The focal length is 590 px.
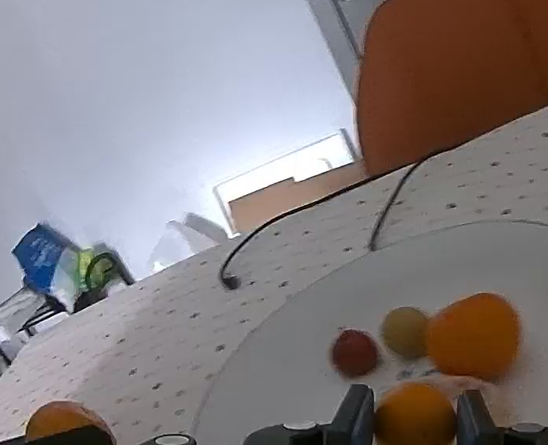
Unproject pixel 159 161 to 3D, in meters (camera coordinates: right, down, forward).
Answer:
(-0.391, -0.205, 1.955)

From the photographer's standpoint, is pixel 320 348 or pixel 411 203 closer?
pixel 320 348

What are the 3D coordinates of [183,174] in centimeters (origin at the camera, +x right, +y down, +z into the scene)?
(-30.6, -15.9, 195.9)

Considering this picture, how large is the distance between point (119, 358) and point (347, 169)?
136.3 centimetres

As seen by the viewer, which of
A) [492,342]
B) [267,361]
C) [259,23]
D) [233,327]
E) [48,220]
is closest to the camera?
[492,342]

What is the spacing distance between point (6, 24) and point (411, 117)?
1.74 metres

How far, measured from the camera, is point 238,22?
1.73 meters

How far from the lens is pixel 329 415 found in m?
0.28

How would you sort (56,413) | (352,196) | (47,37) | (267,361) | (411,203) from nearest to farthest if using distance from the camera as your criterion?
(56,413), (267,361), (411,203), (352,196), (47,37)

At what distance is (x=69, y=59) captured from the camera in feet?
6.15

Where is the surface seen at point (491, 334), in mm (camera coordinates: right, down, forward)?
(90, 47, 231)

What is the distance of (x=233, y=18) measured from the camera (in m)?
1.72

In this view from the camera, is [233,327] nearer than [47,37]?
Yes

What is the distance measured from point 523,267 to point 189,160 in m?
1.73

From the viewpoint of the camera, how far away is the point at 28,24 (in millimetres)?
1849

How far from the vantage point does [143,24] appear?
1.78m

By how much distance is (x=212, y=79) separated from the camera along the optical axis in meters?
1.81

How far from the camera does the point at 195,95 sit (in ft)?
6.05

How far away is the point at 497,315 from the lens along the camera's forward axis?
0.23m

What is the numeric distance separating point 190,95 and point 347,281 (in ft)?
5.26

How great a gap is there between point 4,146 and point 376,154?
1803mm

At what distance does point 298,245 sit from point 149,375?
0.17 metres

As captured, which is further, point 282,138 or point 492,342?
point 282,138
